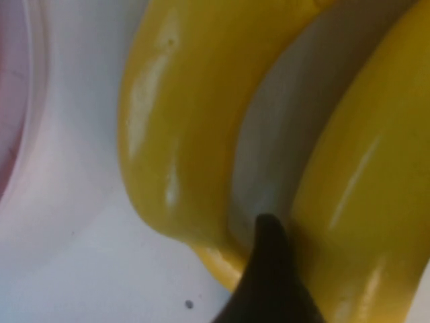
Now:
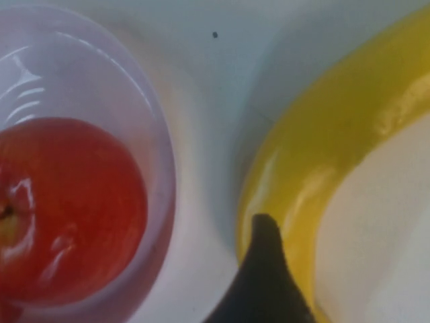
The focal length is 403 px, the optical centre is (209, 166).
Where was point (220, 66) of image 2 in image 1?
out of view
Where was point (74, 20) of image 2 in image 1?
out of view
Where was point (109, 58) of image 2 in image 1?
out of view
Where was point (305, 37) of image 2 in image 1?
out of view
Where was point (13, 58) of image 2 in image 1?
out of view
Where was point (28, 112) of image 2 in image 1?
out of view
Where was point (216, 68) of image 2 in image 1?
out of view
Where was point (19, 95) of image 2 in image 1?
out of view
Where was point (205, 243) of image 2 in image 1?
[99, 154]
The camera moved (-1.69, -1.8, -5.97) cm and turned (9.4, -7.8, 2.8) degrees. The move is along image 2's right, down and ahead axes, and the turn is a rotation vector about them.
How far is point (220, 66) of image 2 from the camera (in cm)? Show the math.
Match in image 1: out of view, so can't triangulate
Depth by eye ≈ 20.0 cm
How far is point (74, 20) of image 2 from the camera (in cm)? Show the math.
Match in image 1: out of view, so can't triangulate
Depth by eye ≈ 20.9 cm
